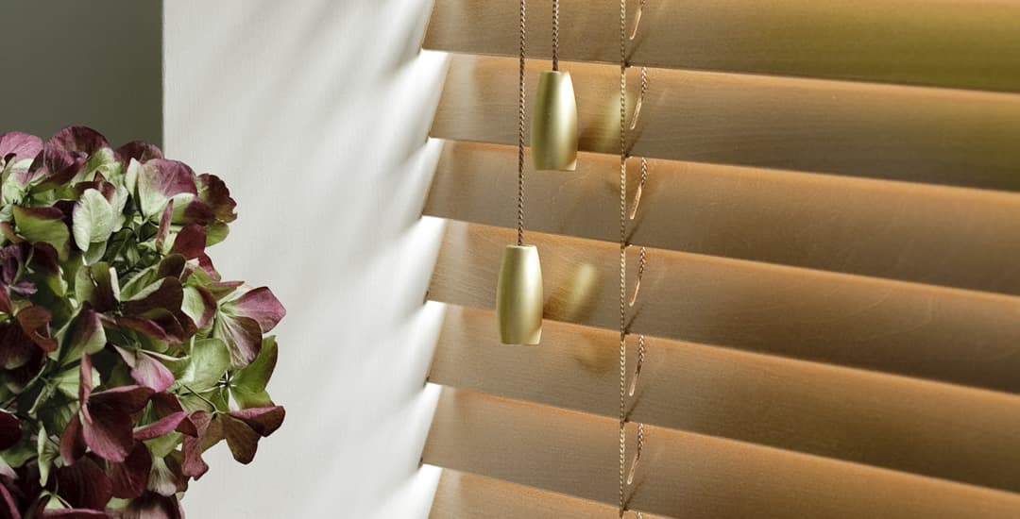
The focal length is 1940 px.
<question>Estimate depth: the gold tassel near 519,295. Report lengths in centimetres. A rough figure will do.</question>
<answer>94 cm</answer>
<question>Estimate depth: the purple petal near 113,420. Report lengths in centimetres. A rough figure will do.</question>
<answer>73 cm</answer>
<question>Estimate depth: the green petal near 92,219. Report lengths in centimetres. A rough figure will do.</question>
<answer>75 cm</answer>
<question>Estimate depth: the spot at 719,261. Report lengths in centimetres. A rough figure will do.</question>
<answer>95 cm</answer>
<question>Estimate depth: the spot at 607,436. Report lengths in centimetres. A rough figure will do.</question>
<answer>100 cm</answer>
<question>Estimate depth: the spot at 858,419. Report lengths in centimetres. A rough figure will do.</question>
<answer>91 cm</answer>
